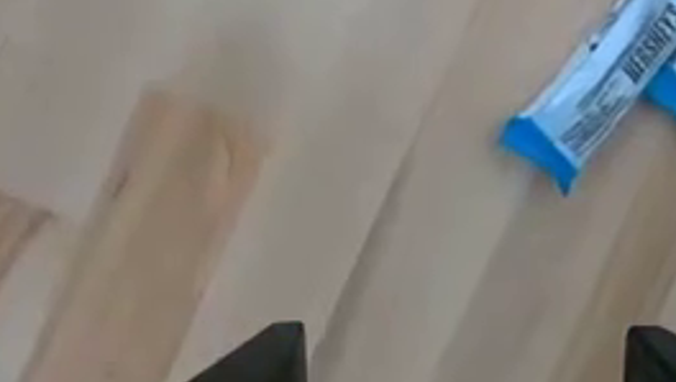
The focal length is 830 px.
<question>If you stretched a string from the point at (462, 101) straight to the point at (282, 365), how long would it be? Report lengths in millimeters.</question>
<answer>205 mm</answer>
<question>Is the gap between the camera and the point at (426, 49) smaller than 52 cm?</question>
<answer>yes</answer>
